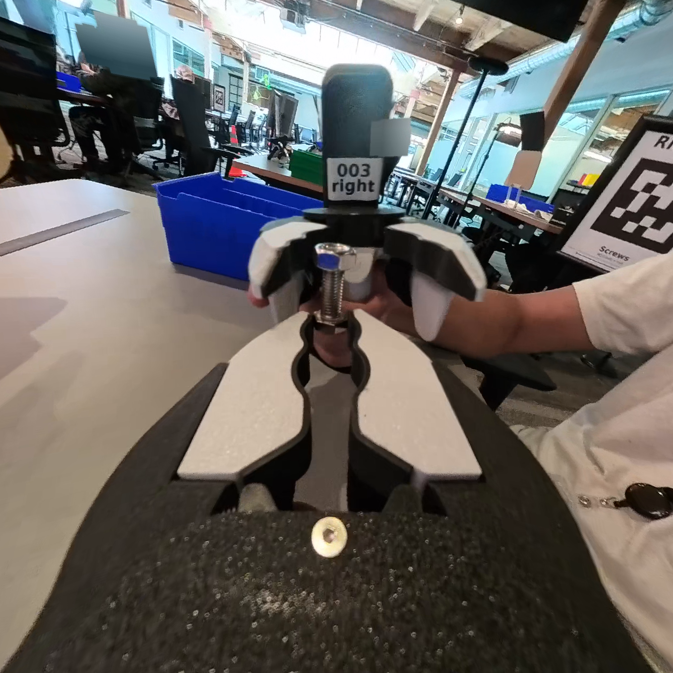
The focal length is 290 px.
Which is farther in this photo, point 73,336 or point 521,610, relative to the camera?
point 73,336

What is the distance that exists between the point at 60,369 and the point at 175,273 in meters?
0.203

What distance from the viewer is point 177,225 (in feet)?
1.243

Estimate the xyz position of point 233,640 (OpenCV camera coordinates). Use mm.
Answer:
(-14, 41, 39)

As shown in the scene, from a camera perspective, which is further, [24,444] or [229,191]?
[229,191]

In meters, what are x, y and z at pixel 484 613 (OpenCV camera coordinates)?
(0.021, 0.039, 0.041)

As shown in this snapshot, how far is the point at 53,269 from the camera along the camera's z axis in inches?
13.16

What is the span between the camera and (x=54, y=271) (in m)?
0.331

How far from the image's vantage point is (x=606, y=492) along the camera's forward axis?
1.060ft

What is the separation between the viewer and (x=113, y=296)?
1.057 feet

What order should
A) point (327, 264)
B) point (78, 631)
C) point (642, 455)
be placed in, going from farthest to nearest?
point (642, 455), point (327, 264), point (78, 631)

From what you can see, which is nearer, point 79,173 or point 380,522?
point 380,522

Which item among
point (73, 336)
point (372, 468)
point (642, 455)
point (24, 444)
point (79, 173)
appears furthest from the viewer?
point (79, 173)

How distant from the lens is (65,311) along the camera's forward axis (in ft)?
0.932

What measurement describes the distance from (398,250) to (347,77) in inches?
4.27

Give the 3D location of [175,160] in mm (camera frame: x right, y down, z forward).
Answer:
(-2384, -2607, 4254)

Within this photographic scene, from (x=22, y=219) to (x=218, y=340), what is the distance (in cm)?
38.1

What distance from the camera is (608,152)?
397.5 cm

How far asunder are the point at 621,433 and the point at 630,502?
0.078 metres

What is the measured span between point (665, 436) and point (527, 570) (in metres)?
0.417

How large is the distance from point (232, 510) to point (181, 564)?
17 millimetres

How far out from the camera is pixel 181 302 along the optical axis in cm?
34.5

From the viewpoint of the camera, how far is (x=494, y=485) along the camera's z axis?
61 millimetres
